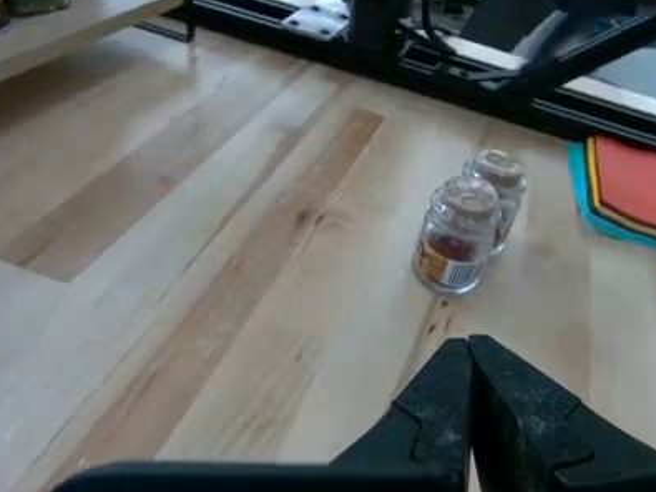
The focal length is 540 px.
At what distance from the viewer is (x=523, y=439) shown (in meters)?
0.062

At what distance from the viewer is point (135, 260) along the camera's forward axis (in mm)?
303

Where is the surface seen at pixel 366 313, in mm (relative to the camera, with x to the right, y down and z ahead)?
(21, 36, 290)

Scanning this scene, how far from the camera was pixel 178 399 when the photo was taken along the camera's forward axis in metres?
0.241

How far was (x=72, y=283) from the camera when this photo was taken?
0.287 meters

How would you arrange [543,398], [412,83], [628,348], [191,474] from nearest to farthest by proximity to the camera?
[191,474]
[543,398]
[628,348]
[412,83]

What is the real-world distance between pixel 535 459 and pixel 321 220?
0.957ft

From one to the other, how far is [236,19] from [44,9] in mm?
172

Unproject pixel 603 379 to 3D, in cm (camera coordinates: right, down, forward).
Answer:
(14.8, 7.2, 26.7)

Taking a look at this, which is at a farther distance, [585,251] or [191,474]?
[585,251]

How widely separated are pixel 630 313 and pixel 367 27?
337mm

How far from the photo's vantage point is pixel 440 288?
0.978 ft

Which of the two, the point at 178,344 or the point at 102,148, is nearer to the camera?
the point at 178,344

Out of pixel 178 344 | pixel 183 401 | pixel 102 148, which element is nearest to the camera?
pixel 183 401

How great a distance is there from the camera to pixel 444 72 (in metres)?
0.488

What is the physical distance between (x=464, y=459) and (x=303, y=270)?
0.830ft

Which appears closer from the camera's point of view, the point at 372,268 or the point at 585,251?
the point at 372,268

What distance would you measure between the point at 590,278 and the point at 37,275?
31.5 cm

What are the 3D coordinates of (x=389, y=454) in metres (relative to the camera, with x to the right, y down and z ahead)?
(0.007, 0.023, 0.059)

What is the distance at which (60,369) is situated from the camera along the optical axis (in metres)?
0.249

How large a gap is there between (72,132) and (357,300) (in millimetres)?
230

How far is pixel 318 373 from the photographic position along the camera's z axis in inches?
10.15

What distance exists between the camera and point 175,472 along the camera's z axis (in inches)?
1.44
